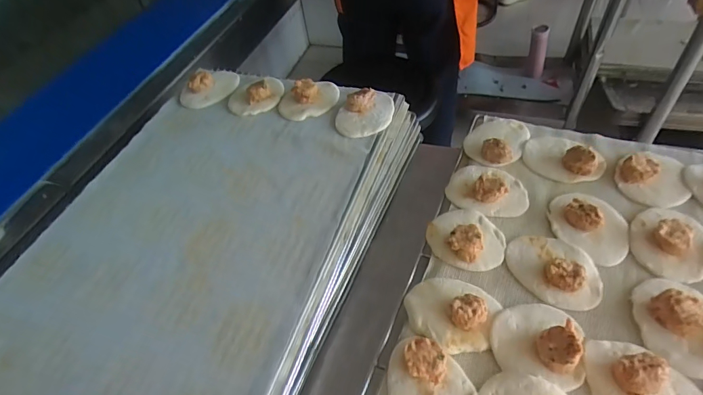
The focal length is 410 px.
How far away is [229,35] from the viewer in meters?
0.96

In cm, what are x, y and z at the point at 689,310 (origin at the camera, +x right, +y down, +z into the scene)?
(33.7, 11.2, 40.8)

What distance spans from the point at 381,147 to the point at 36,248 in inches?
19.58

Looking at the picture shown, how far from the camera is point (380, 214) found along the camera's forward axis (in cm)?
59.2

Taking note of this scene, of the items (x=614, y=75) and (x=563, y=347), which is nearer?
(x=563, y=347)

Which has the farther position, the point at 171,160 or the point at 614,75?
the point at 614,75

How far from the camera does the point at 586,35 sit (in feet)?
5.67

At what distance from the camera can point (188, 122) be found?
68.6 cm

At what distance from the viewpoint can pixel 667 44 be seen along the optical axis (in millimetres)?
1740

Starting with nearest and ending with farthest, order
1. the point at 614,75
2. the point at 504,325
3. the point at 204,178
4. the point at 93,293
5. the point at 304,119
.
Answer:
the point at 504,325
the point at 93,293
the point at 204,178
the point at 304,119
the point at 614,75

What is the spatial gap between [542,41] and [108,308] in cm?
178.5

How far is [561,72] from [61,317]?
2.01 meters

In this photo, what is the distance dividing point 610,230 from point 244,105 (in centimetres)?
56.3

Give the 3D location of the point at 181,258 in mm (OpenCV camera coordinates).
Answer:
(-211, 75, 509)

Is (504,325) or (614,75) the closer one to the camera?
(504,325)

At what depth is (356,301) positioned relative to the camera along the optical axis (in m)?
0.53

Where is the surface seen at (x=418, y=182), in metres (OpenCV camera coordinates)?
(0.109, -0.025, 0.670)

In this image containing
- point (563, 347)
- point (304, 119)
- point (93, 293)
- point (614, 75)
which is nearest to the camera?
point (563, 347)

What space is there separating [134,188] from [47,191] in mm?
182

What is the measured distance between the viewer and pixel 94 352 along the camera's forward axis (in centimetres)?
45.3

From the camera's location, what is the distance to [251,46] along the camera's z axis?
3.475ft

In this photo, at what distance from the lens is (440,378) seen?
0.40 meters

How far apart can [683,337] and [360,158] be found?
415 millimetres
